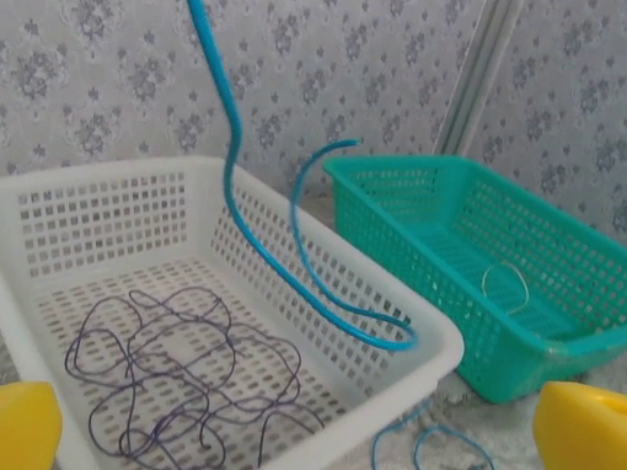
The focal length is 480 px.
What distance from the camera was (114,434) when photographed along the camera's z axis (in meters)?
0.327

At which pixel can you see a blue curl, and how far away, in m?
(430,454), 0.384 m

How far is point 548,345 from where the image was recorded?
360 millimetres

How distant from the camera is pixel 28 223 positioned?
1.357 ft

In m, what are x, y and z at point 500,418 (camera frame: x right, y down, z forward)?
(0.164, 0.161, 0.432)

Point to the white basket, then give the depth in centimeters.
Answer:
(0, 197), 39.0 centimeters

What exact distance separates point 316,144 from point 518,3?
385 millimetres

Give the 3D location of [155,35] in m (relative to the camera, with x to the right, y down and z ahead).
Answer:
(-0.175, -0.221, 0.520)

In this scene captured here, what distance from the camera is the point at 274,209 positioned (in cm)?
46.9

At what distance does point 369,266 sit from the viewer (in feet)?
1.313

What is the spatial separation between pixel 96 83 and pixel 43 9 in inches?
3.36

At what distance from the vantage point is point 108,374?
0.371 metres

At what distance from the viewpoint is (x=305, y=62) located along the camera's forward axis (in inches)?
25.28

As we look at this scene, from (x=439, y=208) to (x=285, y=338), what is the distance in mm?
368

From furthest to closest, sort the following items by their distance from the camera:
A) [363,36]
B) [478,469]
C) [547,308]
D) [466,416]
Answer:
[363,36]
[547,308]
[466,416]
[478,469]

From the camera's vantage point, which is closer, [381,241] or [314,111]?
[381,241]

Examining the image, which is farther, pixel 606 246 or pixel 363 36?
pixel 363 36

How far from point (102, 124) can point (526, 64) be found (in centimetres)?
63.2

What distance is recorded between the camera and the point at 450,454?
1.275 ft

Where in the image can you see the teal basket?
[430,240]
